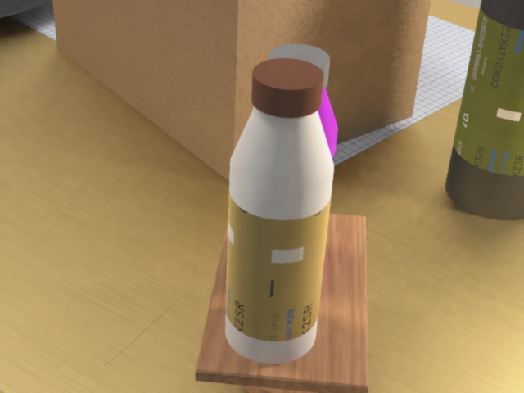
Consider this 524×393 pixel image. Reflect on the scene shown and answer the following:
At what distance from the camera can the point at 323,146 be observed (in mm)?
373

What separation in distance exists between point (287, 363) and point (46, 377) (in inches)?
6.19

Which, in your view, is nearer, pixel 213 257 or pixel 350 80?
pixel 213 257

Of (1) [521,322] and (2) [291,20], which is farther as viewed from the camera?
(2) [291,20]

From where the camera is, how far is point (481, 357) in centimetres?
52.7

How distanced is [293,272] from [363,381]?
0.227ft

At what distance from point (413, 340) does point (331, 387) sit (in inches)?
5.36

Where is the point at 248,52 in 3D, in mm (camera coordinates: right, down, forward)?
(-10, -103, 618)

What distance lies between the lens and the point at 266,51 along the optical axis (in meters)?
0.628

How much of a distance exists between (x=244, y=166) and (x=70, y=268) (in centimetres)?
24.9

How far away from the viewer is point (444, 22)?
966 mm

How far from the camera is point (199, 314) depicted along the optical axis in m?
0.547

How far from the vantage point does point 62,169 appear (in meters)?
0.681

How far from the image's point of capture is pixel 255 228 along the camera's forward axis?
0.380 metres

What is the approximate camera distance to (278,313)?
1.325ft

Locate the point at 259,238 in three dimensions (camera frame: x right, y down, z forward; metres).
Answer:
(-0.001, 0.019, 0.382)

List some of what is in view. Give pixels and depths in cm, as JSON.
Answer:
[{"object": "bottle", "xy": [278, 215], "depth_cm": 37.3}]

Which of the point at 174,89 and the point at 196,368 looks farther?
the point at 174,89
